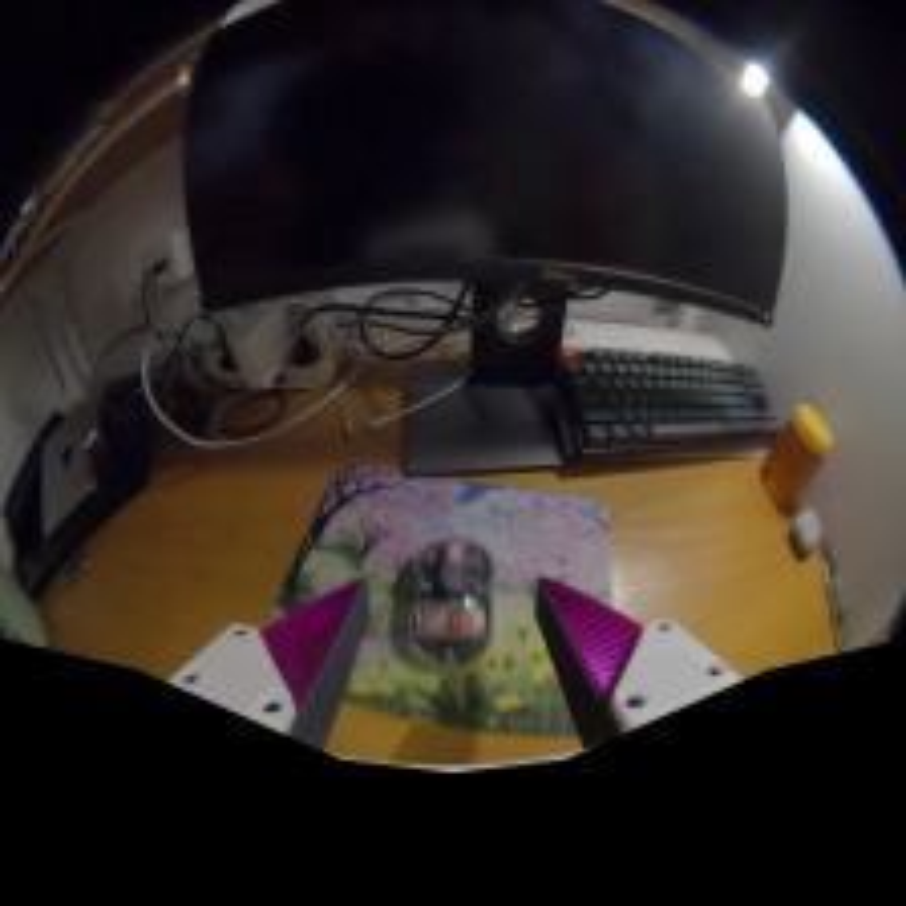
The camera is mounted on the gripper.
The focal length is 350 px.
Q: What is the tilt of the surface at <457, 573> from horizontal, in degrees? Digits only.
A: 20
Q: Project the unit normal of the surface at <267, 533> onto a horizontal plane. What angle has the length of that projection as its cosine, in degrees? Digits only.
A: 90
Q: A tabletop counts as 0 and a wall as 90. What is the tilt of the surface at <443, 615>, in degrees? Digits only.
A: 16
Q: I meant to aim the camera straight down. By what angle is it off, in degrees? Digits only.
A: 43
